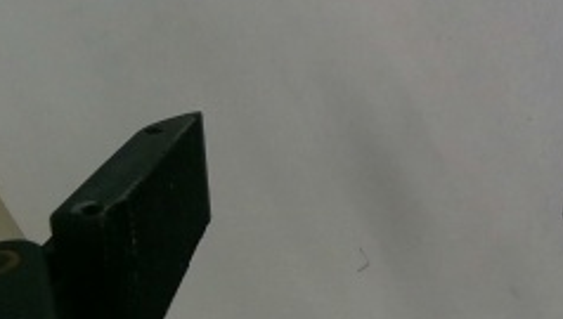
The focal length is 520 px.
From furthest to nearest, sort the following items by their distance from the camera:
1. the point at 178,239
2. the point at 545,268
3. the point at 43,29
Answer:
the point at 43,29 → the point at 545,268 → the point at 178,239

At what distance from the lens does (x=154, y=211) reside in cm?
8.1

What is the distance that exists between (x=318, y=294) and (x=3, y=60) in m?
0.140

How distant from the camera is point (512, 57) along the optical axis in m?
0.163

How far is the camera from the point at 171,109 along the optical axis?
185mm

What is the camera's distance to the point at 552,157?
0.541 feet

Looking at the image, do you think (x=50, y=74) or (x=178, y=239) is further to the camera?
(x=50, y=74)

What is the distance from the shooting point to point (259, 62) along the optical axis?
17.8cm

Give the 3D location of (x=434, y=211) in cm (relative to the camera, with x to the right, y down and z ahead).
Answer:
(5.2, 1.8, 17.4)

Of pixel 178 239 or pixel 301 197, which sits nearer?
pixel 178 239

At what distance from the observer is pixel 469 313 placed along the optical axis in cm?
17.5

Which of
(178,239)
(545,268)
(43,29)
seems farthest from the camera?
(43,29)

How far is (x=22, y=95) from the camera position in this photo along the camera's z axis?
7.64 inches

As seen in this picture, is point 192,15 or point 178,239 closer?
point 178,239

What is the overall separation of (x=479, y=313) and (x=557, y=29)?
10.0cm

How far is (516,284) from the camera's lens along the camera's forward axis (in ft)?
0.563

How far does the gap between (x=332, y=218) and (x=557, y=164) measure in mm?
79

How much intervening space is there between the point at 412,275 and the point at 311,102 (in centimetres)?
6.9

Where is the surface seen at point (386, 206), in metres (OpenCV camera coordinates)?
(0.036, 0.016, 0.176)

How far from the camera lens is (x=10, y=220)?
0.333 metres

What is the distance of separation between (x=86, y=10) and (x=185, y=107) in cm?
5.0

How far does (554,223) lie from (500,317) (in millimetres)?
37

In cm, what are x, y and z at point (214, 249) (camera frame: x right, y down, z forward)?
(-2.3, 3.1, 18.8)
